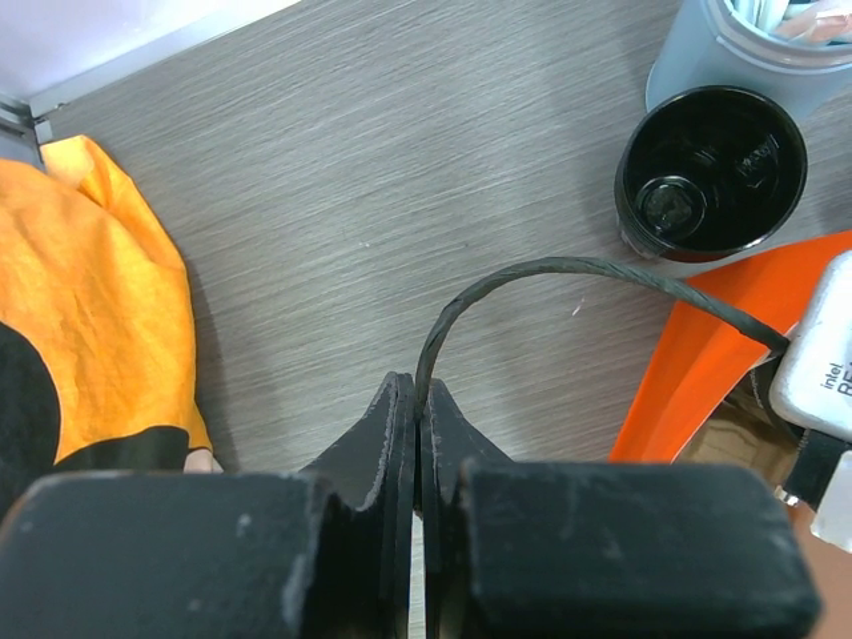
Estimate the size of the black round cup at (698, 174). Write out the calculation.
Actual size ≈ 9.1 cm
Opposite edges: (617, 174), (806, 174)
Size in pixels = 806 − 617 = 189 px
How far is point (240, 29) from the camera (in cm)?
46.9
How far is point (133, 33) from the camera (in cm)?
48.8
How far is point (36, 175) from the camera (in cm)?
42.6
